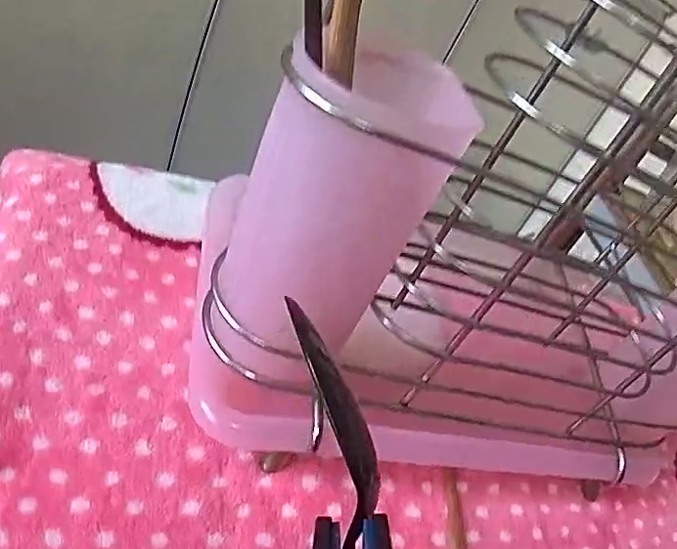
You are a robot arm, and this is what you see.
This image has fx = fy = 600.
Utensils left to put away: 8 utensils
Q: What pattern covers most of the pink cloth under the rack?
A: The pink cloth is covered with small white dots.
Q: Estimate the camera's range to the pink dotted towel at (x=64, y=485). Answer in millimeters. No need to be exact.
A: 209 mm
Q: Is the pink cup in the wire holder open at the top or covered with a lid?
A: Open at the top
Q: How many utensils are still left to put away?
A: 8 utensils
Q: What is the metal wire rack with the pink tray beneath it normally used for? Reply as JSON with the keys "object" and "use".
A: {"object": "wire rack", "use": "holding and draining washed dishes"}
